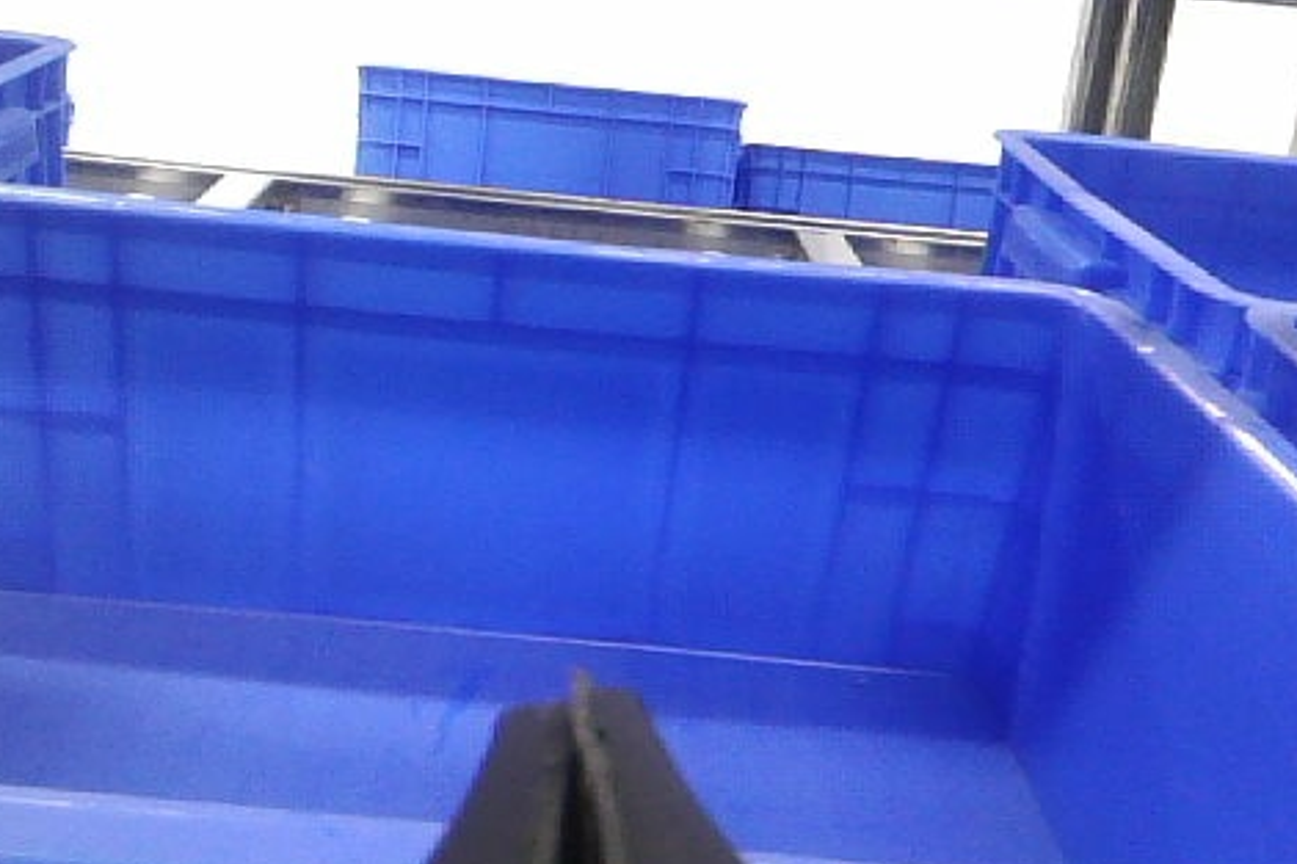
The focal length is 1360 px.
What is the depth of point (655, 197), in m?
1.535
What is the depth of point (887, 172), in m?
1.836
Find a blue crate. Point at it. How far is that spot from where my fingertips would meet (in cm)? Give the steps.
Where the fingertips would meet: at (582, 802), depth ≈ 11.7 cm
Blue crate: at (429, 128), depth ≈ 152.2 cm
Forward = object depth − fingertip depth = 152.2 − 11.7 = 140.5 cm
Right of the fingertips ≈ -13.5 cm
Down from the fingertips ≈ -36.9 cm
Straight-line distance = √(forward² + right² + down²) = √(140.5² + (-13.5)² + (-36.9)²) = 145.9 cm
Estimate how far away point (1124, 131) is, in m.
1.963
